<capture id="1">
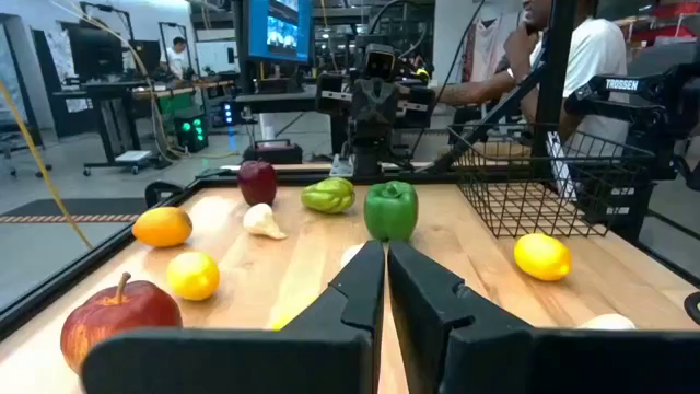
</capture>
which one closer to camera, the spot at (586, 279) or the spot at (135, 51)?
The spot at (586, 279)

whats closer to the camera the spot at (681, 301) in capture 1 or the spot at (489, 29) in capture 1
The spot at (681, 301) in capture 1

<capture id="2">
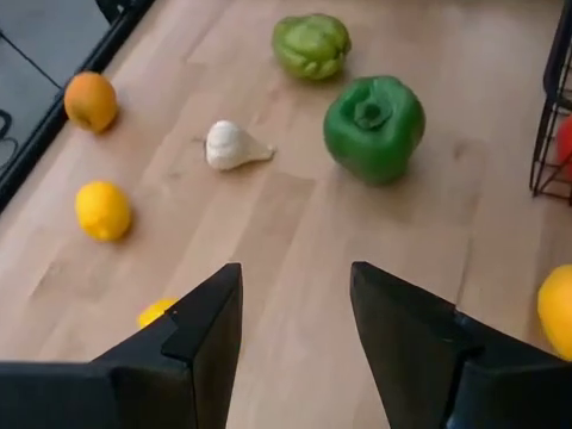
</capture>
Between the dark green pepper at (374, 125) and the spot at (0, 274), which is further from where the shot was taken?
The spot at (0, 274)

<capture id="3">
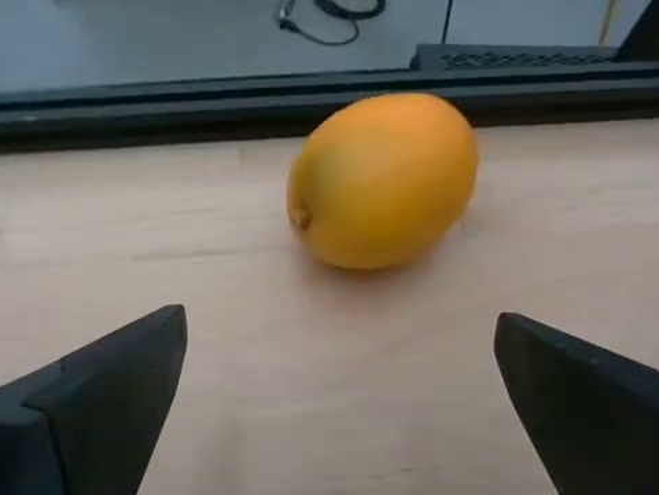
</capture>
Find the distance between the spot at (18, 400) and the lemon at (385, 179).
11 centimetres

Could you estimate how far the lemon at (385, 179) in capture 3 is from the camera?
14 centimetres

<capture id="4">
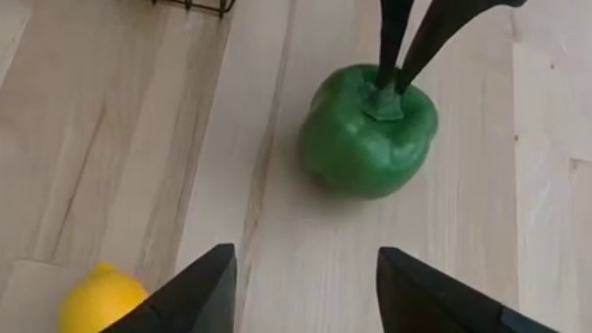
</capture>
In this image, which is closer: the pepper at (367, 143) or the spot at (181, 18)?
The pepper at (367, 143)

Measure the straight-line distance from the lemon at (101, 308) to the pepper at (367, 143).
16 centimetres

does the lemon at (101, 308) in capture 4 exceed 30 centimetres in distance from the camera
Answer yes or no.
No

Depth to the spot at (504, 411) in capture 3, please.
15 centimetres

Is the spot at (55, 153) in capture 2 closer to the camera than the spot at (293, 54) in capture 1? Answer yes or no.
Yes

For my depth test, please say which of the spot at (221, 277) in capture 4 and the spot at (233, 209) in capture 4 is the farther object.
The spot at (233, 209) in capture 4

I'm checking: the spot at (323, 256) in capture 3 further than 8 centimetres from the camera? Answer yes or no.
Yes

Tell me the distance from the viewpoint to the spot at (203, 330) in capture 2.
7 centimetres

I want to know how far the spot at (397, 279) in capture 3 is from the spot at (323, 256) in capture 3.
4 centimetres

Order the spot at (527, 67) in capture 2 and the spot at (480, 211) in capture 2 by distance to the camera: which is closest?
The spot at (480, 211) in capture 2

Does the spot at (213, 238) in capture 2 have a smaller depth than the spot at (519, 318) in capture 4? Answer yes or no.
No

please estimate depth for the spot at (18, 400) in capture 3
6 centimetres

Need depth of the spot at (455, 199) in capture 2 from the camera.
34 centimetres

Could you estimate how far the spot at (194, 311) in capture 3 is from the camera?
17 centimetres

